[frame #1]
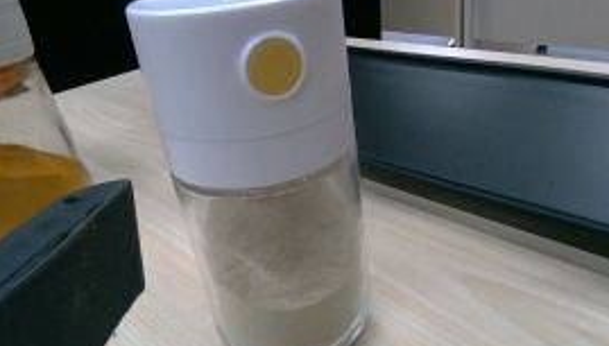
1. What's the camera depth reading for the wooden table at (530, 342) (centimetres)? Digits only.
18.0
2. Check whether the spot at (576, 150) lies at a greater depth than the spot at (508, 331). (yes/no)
Yes.
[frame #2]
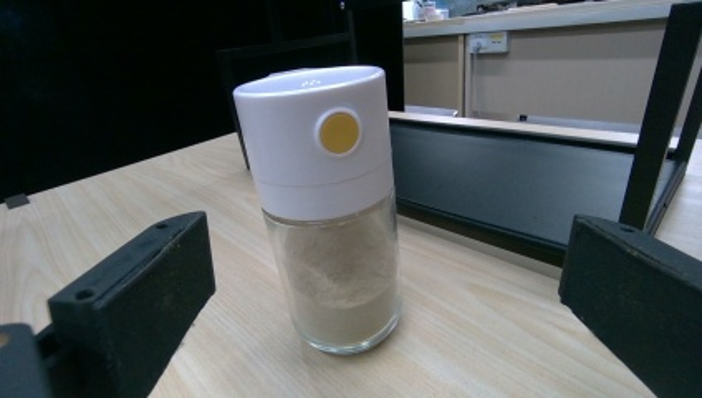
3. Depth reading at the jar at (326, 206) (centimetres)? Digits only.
13.7
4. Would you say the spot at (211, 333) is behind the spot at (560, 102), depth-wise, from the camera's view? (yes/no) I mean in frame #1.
No.
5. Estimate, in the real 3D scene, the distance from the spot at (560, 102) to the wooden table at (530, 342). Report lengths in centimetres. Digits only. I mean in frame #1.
24.4
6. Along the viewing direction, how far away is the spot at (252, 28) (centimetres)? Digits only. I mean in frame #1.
11.6
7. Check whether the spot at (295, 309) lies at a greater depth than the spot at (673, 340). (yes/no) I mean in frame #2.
Yes.
